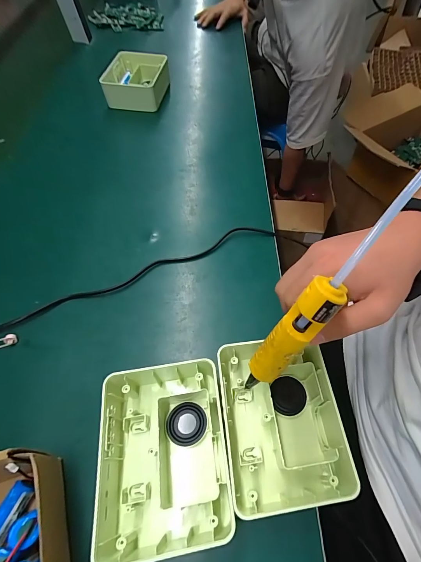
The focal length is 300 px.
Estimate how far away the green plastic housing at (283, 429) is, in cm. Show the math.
Edge pixels: (259, 340), (282, 514)
Real size ≈ 17.1 cm
Size in pixels = sqrt((282 - 259)^2 + (514 - 340)^2) = 176 px
Depth = focal length * real size / size in pixels = 300 * 17.1 / 176 = 29.1 cm
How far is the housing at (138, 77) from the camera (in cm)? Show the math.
Edge pixels: (98, 80), (170, 80)
Real size ≈ 14.7 cm
Size in pixels = 170 - 98 = 72 px
Depth = focal length * real size / size in pixels = 300 * 14.7 / 72 = 61.2 cm
